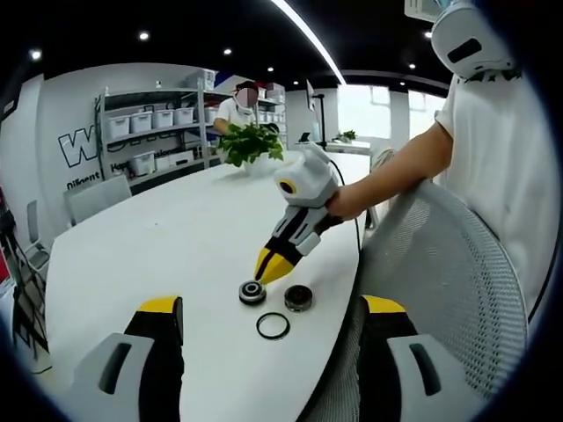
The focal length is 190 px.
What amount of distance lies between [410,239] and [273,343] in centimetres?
25.3

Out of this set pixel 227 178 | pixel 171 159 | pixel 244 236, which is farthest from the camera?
pixel 171 159

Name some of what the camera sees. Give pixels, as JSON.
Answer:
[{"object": "mesh chair", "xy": [440, 265]}, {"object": "rubber ring", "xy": [274, 326]}]

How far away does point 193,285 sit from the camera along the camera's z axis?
0.985 ft

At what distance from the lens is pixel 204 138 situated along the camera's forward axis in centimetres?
238.5

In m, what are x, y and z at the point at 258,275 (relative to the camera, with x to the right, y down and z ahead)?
(-0.029, 0.088, 0.259)

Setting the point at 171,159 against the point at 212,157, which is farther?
the point at 212,157

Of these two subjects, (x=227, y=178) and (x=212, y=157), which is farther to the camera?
(x=212, y=157)

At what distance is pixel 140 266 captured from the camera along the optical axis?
1.108 feet

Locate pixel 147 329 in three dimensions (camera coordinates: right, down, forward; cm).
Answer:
(-6.4, 5.6, 6.1)

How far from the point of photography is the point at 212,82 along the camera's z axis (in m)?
2.335

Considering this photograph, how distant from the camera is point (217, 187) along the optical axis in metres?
0.865

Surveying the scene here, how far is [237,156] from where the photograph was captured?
0.949m

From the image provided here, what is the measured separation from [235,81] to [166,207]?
3933 mm

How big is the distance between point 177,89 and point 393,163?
103.67 inches

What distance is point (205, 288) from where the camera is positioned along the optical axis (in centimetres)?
29.4

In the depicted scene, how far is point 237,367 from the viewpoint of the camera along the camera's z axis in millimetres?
167

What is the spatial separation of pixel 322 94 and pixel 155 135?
2341mm
